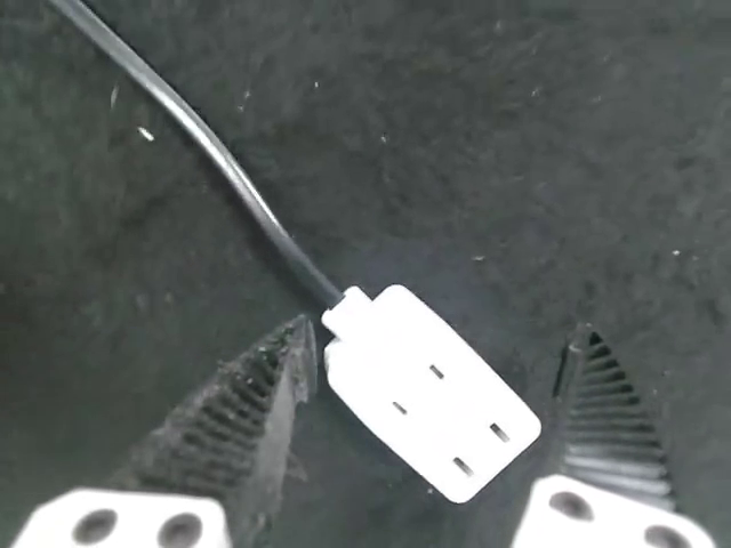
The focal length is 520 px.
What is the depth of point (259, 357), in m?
0.110
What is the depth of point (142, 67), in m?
0.115
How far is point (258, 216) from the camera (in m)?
0.124
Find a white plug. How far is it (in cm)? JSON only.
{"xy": [402, 370], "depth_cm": 11.4}
